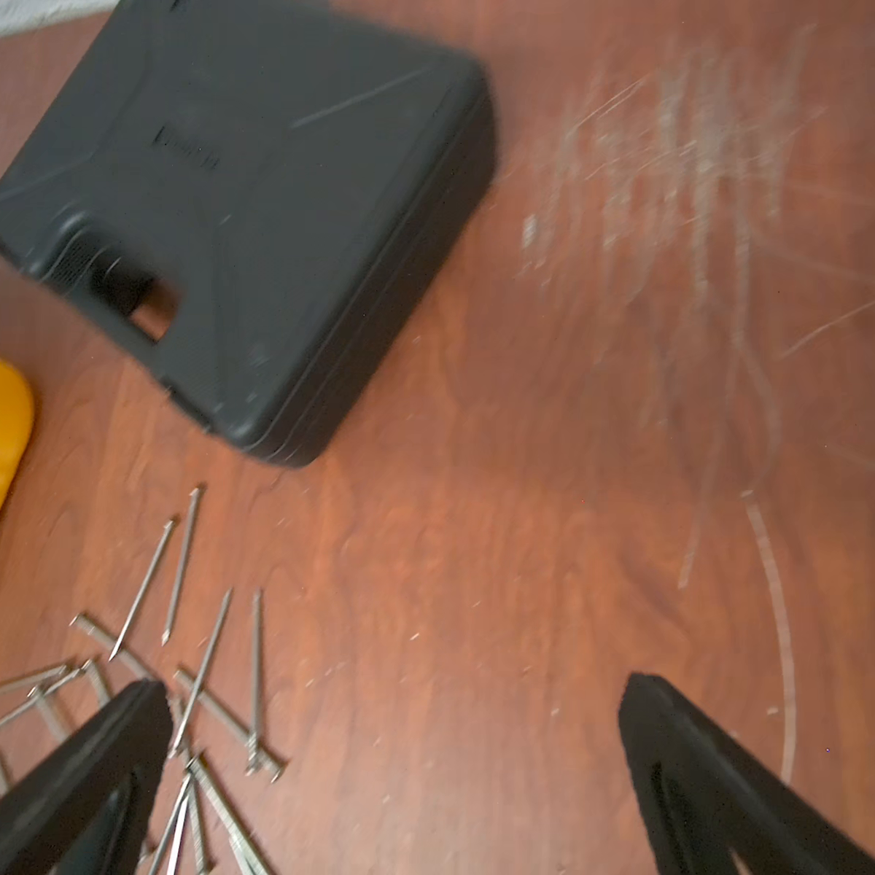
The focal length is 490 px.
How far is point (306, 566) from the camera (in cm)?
24.2
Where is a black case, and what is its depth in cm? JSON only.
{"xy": [258, 153], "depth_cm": 22.1}
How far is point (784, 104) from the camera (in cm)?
22.6
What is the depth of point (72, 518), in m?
0.287
